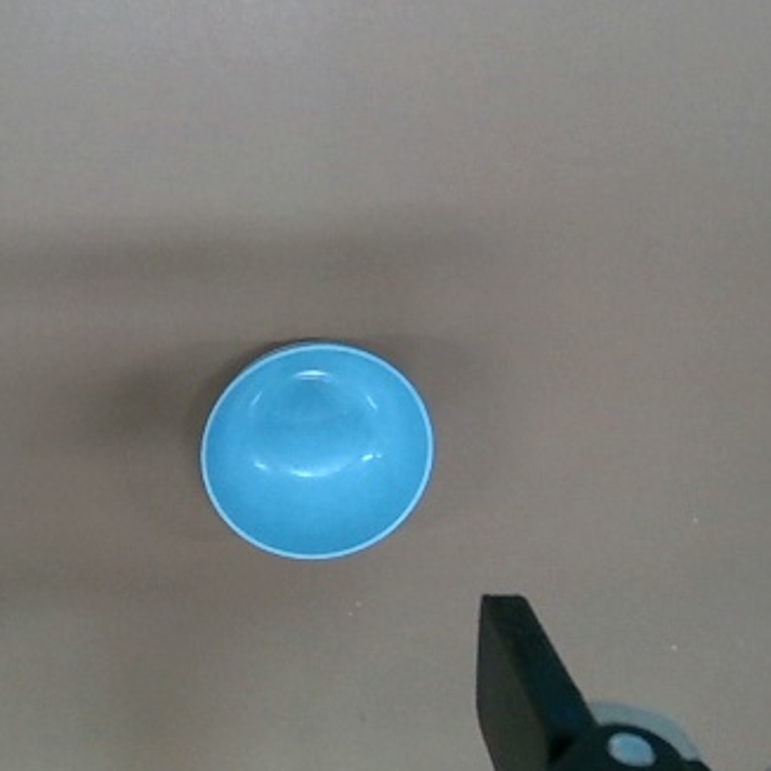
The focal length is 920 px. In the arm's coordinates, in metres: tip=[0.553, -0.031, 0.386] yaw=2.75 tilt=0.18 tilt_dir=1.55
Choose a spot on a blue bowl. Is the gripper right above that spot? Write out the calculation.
Blue bowl: pixel (319, 435)
Going straight down, the gripper lands at: (210, 208)
Error right in the image: about 0.062 m
Error up in the image: about -0.143 m
Image right, in the arm's axes = (cos(yaw), sin(yaw)) = (cos(2.75), sin(2.75)) = (-0.924, 0.382)
Image up, in the arm's axes = (-sin(yaw), cos(yaw)) = (-0.382, -0.924)
Move = error right * image right + error up * image up = 0.062 * (-0.924, 0.382) + (-0.143) * (-0.382, -0.924) = (-0.003, 0.156) m
Target = tip + move = (0.553, -0.031) + (-0.003, 0.156) = (0.550, 0.125) m
Distance to move = sqrt((-0.003)^2 + 0.156^2) = 0.156 m
Lined up (within 0.02 m)? 0.156 >= 0.02, so no
